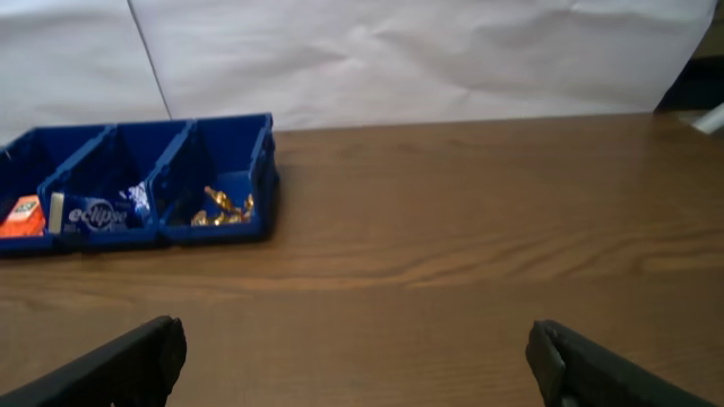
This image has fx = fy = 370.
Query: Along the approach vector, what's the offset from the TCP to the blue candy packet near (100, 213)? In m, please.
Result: 0.247 m.
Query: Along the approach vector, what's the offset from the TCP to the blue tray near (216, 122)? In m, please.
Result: 0.377 m.
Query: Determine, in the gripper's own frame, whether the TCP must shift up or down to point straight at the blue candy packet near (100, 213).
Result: The gripper should go down.
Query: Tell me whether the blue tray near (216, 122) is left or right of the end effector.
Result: My answer: left.
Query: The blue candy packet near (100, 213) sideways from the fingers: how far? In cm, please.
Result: Around 26.8 cm to the left.
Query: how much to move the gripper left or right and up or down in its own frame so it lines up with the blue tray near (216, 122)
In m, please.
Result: It's 0.185 m to the left and 0.052 m down in the gripper's frame.
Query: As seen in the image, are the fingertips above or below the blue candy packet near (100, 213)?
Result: In the image, the fingertips are below the blue candy packet near (100, 213).
